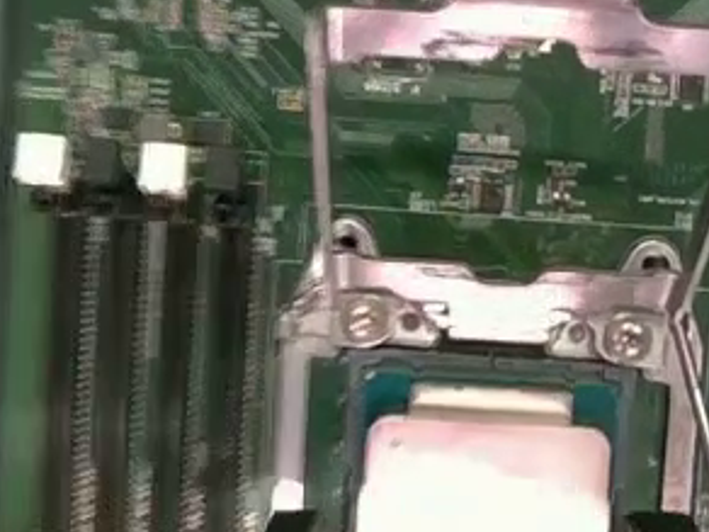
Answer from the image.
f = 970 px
Work out how far the surface at x=324, y=494 is from the camera's viewpoint. Use centimeters.
Roughly 18.1 centimetres

Work out how far the surface at x=450, y=64 is from the camera's viewpoint. Use centimeters.
Roughly 17.0 centimetres

Work out how far the surface at x=406, y=69 is from the camera's viewpoint. Use centimeters.
Roughly 16.9 centimetres

Work out how far the surface at x=379, y=25 is from the camera's viewpoint. Use centimeters.
Roughly 16.6 centimetres

